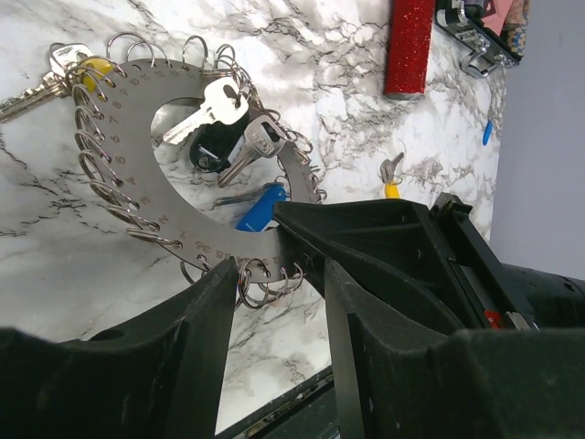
Q1. In image pixel coordinates, with x growing rightward, does the loose yellow-headed key at (392, 187) have a larger x value than the silver key at (208, 102)?
A1. Yes.

Q2. Which fits the blank to make this true, farther from or closer to: 'the loose yellow-headed key at (392, 187) is ___ the camera than the blue-headed key at (263, 207)'?
A2. Farther from.

Q3. To move the loose yellow-headed key at (392, 187) to the centre of the picture, should it be slid right or left?
A3. Left.

